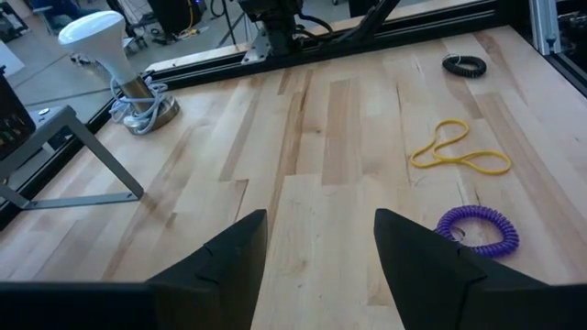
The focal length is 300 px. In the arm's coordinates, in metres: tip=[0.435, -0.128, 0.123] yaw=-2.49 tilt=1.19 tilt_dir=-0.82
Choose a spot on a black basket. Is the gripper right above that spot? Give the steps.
Black basket: pixel (16, 124)
Where the gripper would land: below the picture
Offset right in the picture ≈ -0.256 m
Offset up in the picture ≈ 0.142 m
Picture right, in the arm's axes = (cos(yaw), sin(yaw)) = (cos(-2.49), sin(-2.49)) = (-0.795, -0.606)
Picture up, in the arm's axes = (-sin(yaw), cos(yaw)) = (0.606, -0.795)
Move = offset right * picture right + offset up * picture up = -0.256 * (-0.795, -0.606) + 0.142 * (0.606, -0.795) = (0.290, 0.042) m
Goal = tip + move = (0.435, -0.128) + (0.290, 0.042) = (0.725, -0.086) m
Length of the move = sqrt(0.290^2 + 0.042^2) = 0.293 m
Lined up (within 0.02 m)? 0.293 >= 0.02, so no
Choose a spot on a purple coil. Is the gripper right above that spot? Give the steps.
Purple coil: pixel (496, 250)
Where the gripper would land: below the picture
Offset right in the picture ≈ 0.107 m
Offset up in the picture ≈ 0.050 m
Picture right, in the arm's axes = (cos(yaw), sin(yaw)) = (cos(-2.49), sin(-2.49)) = (-0.795, -0.606)
Picture up, in the arm's axes = (-sin(yaw), cos(yaw)) = (0.606, -0.795)
Move = offset right * picture right + offset up * picture up = 0.107 * (-0.795, -0.606) + 0.050 * (0.606, -0.795) = (-0.055, -0.105) m
Goal = tip + move = (0.435, -0.128) + (-0.055, -0.105) = (0.380, -0.233) m
Length of the move = sqrt((-0.055)^2 + (-0.105)^2) = 0.119 m
Lined up (within 0.02 m)? 0.119 >= 0.02, so no
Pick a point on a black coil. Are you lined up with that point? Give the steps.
Black coil: pixel (455, 60)
Where the gripper would land: below the picture
Offset right in the picture ≈ 0.185 m
Offset up in the picture ≈ 0.335 m
Picture right, in the arm's axes = (cos(yaw), sin(yaw)) = (cos(-2.49), sin(-2.49)) = (-0.795, -0.606)
Picture up, in the arm's axes = (-sin(yaw), cos(yaw)) = (0.606, -0.795)
Move = offset right * picture right + offset up * picture up = 0.185 * (-0.795, -0.606) + 0.335 * (0.606, -0.795) = (0.056, -0.378) m
Goal = tip + move = (0.435, -0.128) + (0.056, -0.378) = (0.491, -0.506) m
Length of the move = sqrt(0.056^2 + (-0.378)^2) = 0.382 m
Lined up (within 0.02 m)? 0.382 >= 0.02, so no
